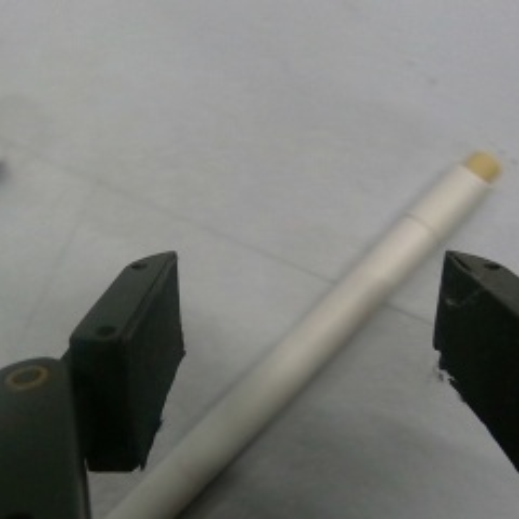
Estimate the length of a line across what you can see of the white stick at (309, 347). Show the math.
Real span ≈ 1.3 cm
Edges: (293, 331), (325, 363)
Span in pixels = √((325 - 293)² + (363 - 331)²) = 45 px
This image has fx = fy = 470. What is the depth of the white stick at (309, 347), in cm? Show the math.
Distance from the camera = focal length · real span / span in pixels = 470 · 1.3 / 45 = 13.6 cm
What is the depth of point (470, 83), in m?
0.146
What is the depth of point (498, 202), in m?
0.141
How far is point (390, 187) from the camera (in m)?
0.142
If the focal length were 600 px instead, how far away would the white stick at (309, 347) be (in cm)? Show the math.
Distance from the camera = focal length · real span / span in pixels = 600 · 1.3 / 45 = 17.3 cm
